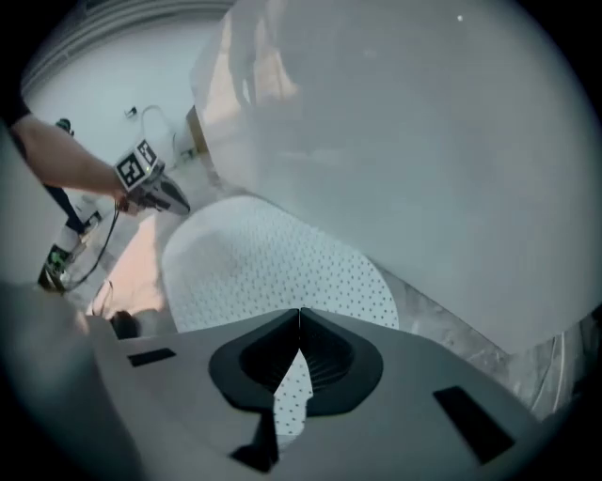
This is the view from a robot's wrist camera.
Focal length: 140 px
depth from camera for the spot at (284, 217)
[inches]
roughly 16.7 in

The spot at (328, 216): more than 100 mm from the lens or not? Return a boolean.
true

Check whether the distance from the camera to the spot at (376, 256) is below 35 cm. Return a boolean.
true

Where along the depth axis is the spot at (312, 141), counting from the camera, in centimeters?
roughly 23.8 cm

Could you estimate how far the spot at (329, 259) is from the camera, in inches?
roughly 12.2 in

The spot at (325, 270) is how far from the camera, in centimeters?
roughly 29.4 cm

